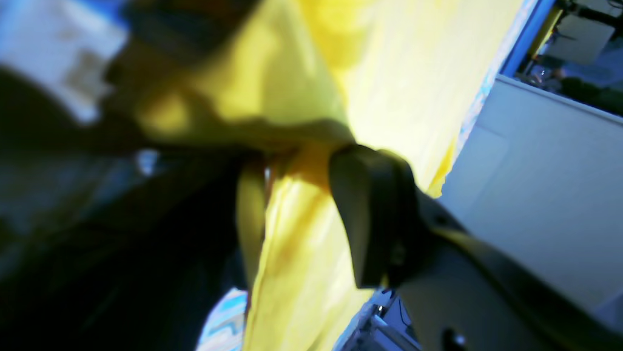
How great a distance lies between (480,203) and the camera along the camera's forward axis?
751mm

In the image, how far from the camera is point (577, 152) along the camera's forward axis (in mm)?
583

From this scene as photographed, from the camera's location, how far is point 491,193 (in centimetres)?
72.4

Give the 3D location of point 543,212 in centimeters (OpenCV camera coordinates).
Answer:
(48.3, 7.6, 66.9)

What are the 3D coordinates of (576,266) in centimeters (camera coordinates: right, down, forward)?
(56.5, 19.3, 67.6)

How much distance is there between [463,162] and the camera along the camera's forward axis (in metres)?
0.733

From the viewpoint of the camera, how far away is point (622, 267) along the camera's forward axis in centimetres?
61.8

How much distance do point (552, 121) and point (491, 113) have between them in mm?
105

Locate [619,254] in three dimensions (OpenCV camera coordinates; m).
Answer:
(0.596, 0.152, 0.610)

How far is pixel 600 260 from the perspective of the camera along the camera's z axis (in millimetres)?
638

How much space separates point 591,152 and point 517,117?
0.135 meters

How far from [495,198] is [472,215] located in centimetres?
7.7

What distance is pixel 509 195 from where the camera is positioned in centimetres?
69.9

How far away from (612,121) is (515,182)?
0.193 m

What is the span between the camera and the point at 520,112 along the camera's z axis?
2.036 feet

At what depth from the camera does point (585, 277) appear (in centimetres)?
67.5
